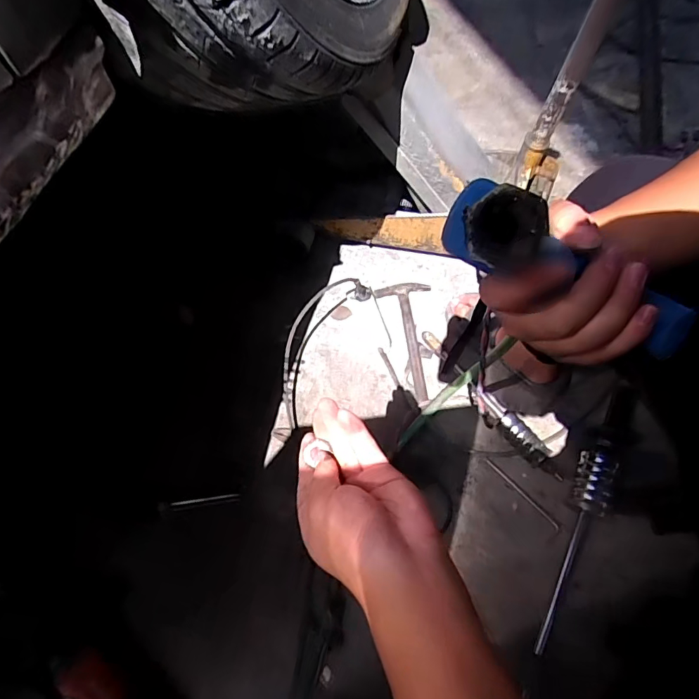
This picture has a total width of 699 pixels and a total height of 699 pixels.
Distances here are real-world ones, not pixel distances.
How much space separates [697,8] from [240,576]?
1700mm

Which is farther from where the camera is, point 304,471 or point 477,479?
point 477,479

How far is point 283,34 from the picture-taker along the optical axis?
0.454 m

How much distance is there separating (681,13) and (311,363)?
123.8 cm

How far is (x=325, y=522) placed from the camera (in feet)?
0.952

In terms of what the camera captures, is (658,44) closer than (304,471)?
No

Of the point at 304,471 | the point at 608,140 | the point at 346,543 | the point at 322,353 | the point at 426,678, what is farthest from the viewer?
the point at 608,140

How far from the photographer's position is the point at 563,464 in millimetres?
799

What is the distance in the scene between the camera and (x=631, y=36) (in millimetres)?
1098

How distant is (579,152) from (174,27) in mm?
980

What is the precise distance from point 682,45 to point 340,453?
1.345 metres

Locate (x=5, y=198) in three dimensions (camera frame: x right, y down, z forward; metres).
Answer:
(-0.233, -0.102, 0.343)

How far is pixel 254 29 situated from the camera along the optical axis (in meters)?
0.441

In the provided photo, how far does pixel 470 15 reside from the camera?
143.9 cm

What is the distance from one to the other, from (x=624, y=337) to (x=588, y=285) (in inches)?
1.55

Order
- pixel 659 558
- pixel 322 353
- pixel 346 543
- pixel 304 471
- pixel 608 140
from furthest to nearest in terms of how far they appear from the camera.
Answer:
pixel 608 140
pixel 322 353
pixel 659 558
pixel 304 471
pixel 346 543

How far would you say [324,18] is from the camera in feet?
1.624

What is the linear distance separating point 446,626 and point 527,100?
4.292 ft

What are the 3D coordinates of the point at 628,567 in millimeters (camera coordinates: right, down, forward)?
(464, 363, 712)

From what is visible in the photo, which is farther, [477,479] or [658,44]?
[658,44]

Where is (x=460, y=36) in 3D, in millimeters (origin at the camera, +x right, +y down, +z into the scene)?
(339, -936, 1392)

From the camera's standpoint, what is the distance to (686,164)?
343mm

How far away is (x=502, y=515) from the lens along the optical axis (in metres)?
0.782
